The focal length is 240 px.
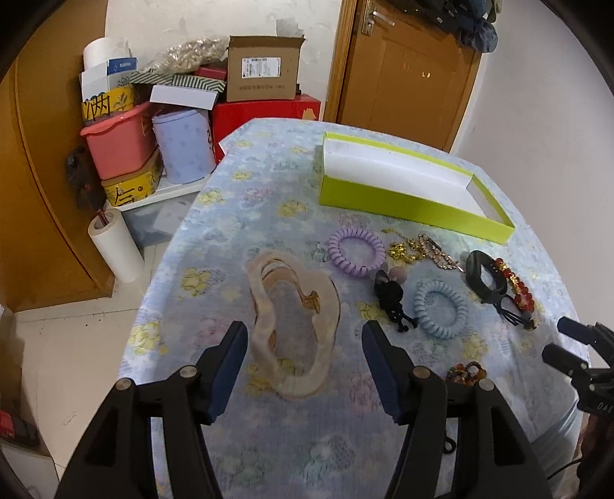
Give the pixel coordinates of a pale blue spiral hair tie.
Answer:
(441,309)

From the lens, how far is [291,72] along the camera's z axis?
614mm

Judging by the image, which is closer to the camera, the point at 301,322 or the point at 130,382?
the point at 130,382

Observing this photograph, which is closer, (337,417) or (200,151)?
(337,417)

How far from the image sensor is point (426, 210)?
0.23 metres

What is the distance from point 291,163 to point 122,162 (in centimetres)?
63.1

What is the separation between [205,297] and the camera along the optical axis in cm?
15.6

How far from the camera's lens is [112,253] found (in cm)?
58.3

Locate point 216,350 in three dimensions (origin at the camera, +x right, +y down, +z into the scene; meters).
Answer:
(-0.035, 0.035, 0.087)

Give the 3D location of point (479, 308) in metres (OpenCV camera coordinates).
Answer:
(0.164, 0.042, 0.173)

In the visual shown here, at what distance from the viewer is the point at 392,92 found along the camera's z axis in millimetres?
844

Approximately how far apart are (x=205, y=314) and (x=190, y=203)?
730mm

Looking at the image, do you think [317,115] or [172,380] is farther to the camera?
[317,115]

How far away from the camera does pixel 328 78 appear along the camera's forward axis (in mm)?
778

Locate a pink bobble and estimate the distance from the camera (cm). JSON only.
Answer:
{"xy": [398, 274], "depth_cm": 17.5}

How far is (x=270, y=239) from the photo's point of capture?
7.81 inches

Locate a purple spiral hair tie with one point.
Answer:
[355,251]

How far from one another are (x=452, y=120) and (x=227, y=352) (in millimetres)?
1613

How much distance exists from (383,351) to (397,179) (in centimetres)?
28.3

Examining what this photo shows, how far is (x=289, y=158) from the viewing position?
0.31 m
